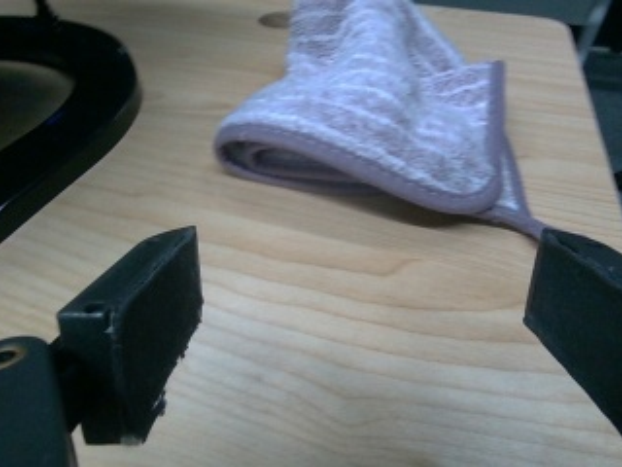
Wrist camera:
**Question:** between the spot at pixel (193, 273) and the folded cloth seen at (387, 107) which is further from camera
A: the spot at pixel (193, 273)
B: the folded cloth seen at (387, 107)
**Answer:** B

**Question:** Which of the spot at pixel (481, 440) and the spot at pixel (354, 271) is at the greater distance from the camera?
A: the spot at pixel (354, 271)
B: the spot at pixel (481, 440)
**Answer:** A

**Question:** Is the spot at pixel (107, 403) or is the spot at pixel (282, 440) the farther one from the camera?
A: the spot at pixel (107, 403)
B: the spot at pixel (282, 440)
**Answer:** B

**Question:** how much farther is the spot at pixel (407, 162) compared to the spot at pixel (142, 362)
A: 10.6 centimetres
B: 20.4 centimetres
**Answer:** A

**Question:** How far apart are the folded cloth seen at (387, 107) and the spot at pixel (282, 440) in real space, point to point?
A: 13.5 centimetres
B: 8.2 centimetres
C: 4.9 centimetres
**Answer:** A

